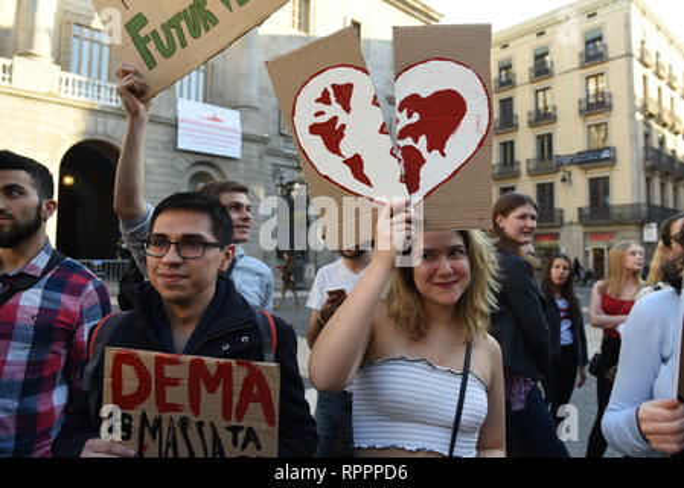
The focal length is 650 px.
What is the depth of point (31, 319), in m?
1.536
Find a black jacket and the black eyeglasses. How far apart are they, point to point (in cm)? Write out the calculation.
Black jacket: at (207, 345), depth ≈ 133.2 cm
Black eyeglasses: at (178, 247), depth ≈ 136.7 cm
Gap across the image ≈ 21.2 cm
Depth gap = 136.7 - 133.2 = 3.5 cm
Straight-line distance = √(gap across the image² + depth gap²) = √(21.2² + 3.5²) = 21.5 cm
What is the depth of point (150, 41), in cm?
145.8
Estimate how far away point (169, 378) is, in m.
1.221
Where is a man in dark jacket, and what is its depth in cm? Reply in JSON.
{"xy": [194, 324], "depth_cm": 139.9}
